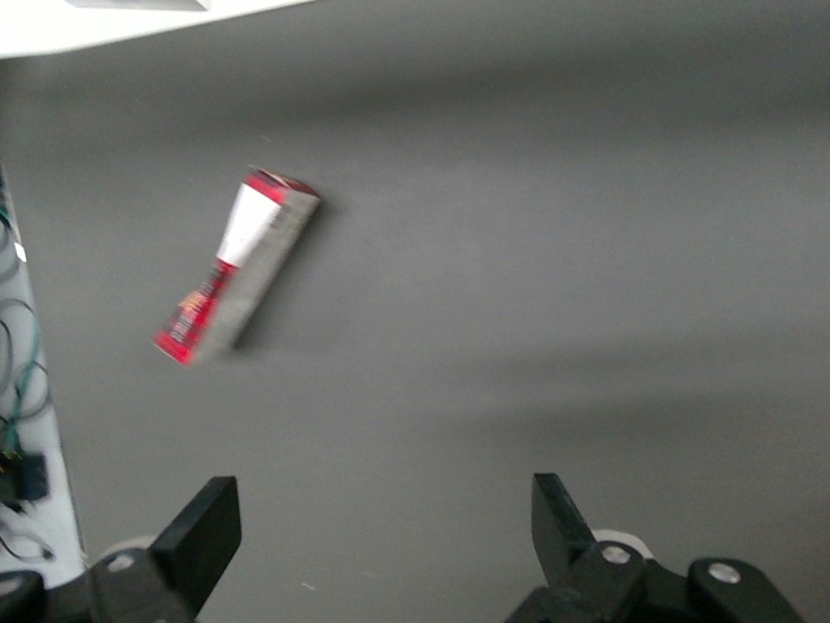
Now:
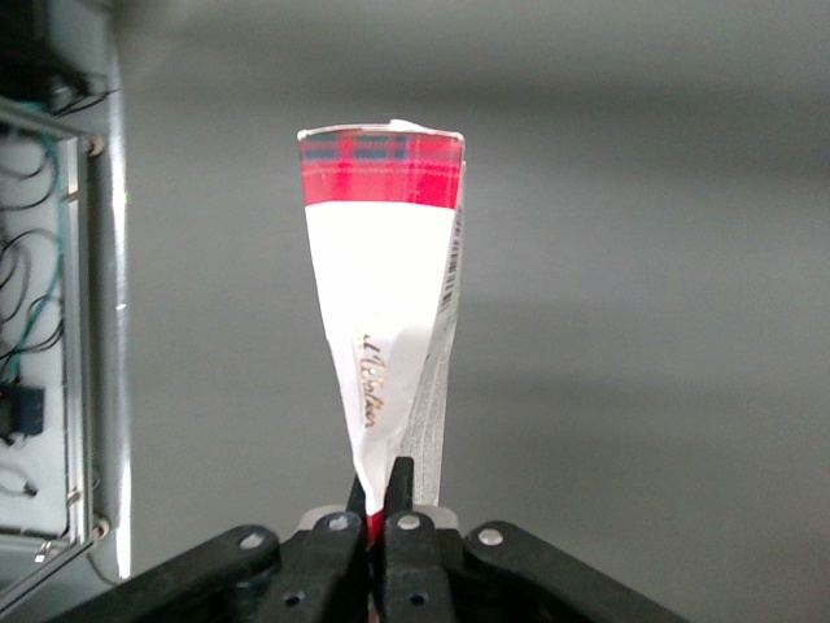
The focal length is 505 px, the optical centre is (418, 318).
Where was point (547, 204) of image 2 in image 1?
[440, 203]
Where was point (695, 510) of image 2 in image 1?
[652, 502]
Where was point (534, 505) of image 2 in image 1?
[483, 519]
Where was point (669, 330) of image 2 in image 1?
[591, 315]
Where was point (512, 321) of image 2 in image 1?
[426, 331]
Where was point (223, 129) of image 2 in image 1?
[107, 181]
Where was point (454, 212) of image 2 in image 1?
moved
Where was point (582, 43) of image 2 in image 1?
[447, 29]
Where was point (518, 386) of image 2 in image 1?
[443, 397]
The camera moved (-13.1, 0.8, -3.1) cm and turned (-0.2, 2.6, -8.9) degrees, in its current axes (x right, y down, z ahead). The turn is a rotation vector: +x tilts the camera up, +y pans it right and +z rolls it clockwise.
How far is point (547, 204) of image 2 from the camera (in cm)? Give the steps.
In image 1: (440, 203)
Lens distortion: small
Corrected for the turn = (440, 203) rotated by (0.2, -2.6, 8.9) degrees = (435, 204)
Disparity in x = 435 - 547 = -112 px
Pixels from centre = 435 - 418 = 17 px
Depth = (focal length * move right - pixels from centre * move ahead) / disparity = (505 * (-13.1) - 17 * (-3.1)) / (-112) = (-6615.5 - (-52.7)) / (-112) = -6562.8 / (-112) = 58.6 cm
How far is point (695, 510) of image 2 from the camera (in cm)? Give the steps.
In image 1: (652, 502)
Lens distortion: small
Corrected for the turn = (652, 502) rotated by (0.2, -2.6, 8.9) degrees = (594, 528)
Disparity in x = 594 - 695 = -101 px
Pixels from centre = 594 - 418 = 176 px
Depth = (focal length * move right - pixels from centre * move ahead) / disparity = (505 * (-13.1) - 176 * (-3.1)) / (-101) = (-6615.5 - (-545.6)) / (-101) = -6069.9 / (-101) = 60.1 cm
